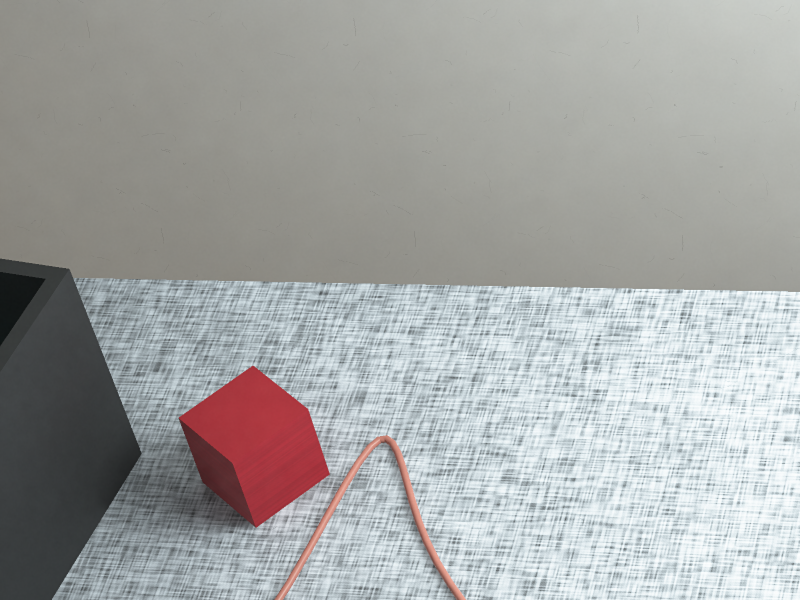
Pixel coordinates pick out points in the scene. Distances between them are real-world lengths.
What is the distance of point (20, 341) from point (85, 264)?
0.516 meters

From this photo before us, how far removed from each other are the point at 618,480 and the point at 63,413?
0.817 feet

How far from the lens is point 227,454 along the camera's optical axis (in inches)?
53.41

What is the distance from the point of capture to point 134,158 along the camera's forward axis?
5.780 feet

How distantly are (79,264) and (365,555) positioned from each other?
53.3 cm

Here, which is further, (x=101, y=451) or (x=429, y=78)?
(x=429, y=78)

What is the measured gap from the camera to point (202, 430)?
1371 mm

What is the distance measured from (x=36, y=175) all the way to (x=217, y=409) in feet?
1.478

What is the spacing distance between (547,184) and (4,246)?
0.355 meters

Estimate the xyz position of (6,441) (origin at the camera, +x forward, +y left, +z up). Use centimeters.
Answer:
(132.4, 17.1, -6.1)

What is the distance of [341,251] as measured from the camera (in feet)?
5.822

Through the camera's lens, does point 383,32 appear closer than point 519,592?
No

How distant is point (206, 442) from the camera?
1367 mm

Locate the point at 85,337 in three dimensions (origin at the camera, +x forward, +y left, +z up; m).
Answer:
(1.372, 0.141, -0.017)

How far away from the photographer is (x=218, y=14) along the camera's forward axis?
1.666 meters

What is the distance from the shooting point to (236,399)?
1.381m

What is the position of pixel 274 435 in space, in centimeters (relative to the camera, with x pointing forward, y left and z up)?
(136.1, 5.6, -6.0)

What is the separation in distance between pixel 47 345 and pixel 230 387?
0.092 metres

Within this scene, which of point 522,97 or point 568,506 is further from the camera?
point 522,97

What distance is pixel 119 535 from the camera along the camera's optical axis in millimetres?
1396

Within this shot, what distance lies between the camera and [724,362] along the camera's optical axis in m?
1.394
